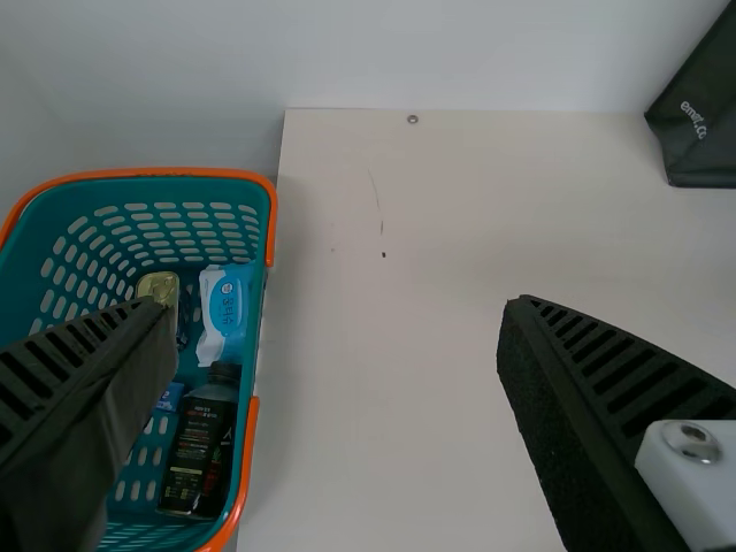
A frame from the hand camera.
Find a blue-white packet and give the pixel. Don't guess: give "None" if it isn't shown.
(225, 311)
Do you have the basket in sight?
yes
